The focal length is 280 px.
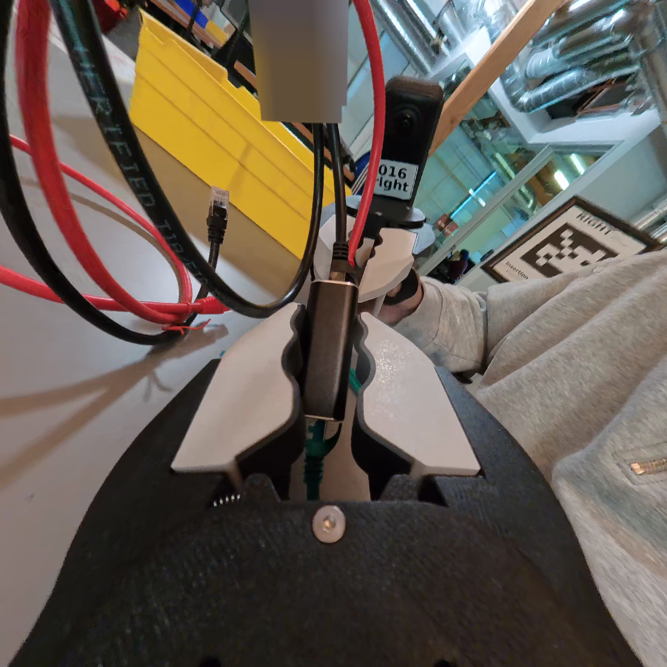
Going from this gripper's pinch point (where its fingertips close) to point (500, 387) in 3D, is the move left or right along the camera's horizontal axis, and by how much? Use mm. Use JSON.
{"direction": "right", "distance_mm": 198}

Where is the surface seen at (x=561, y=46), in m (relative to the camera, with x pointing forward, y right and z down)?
(2.195, 1.792, -2.250)

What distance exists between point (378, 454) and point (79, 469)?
0.118m

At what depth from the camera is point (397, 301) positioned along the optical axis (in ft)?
0.870

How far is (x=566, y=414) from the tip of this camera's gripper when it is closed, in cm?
27.4

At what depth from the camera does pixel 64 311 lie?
0.470ft

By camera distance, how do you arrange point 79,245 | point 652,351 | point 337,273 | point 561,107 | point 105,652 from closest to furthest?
point 105,652
point 79,245
point 337,273
point 652,351
point 561,107

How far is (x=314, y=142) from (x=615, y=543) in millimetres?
324

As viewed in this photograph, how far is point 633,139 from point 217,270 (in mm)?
3627

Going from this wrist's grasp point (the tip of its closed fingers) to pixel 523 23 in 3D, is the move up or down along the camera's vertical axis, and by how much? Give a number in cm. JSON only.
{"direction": "up", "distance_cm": 223.6}

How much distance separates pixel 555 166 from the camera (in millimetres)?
3425

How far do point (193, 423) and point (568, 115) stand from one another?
481.9cm

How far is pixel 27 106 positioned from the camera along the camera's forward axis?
0.233 feet

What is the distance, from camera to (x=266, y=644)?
38mm

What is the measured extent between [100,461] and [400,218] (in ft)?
0.767

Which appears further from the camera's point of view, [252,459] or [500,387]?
[500,387]

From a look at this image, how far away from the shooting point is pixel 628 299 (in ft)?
0.947

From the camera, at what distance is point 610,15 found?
1.856 metres

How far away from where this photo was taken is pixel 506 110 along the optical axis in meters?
3.365

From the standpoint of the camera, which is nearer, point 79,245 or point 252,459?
point 252,459

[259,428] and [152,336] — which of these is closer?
[259,428]

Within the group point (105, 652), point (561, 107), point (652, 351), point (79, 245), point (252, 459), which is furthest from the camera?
point (561, 107)

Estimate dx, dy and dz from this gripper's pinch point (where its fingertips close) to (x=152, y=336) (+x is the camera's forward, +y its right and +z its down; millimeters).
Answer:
(8, -97, 11)

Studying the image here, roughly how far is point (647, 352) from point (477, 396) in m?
0.156

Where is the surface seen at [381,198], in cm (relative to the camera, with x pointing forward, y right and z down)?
(25.8, 4.4, -12.4)

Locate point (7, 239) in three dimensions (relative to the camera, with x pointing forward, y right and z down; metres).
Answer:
(0.148, -0.173, -0.050)

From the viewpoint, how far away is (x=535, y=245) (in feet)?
2.600
